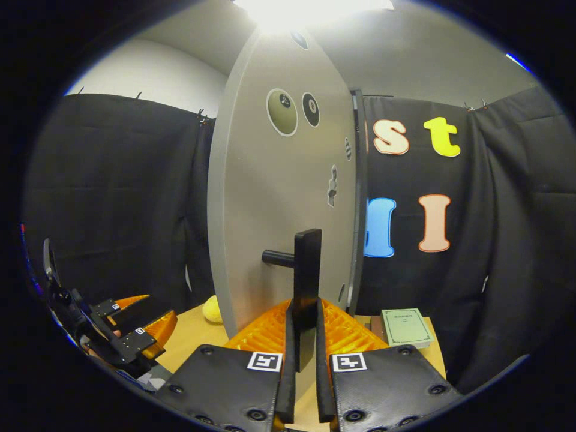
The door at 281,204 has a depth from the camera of 5.8 inches.
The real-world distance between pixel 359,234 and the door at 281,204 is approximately 11.2 inches.
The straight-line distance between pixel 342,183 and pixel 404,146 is 27.3 inches.
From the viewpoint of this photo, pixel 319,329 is 3.5 inches away.
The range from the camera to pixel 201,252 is 40.6 inches.
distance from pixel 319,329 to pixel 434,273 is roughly 34.6 inches
